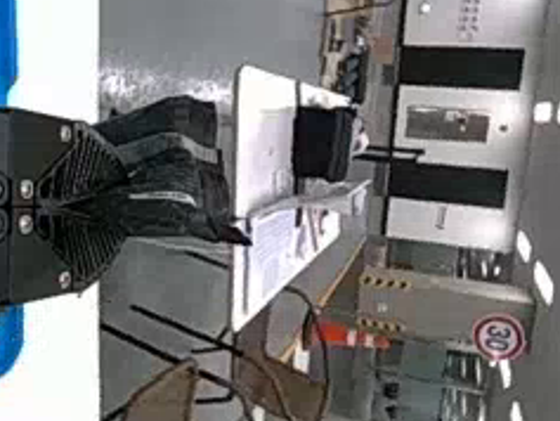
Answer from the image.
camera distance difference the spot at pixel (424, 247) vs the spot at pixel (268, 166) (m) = 8.17
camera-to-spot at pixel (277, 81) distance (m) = 1.30
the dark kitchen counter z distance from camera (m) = not in frame
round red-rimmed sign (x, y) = (499, 339)
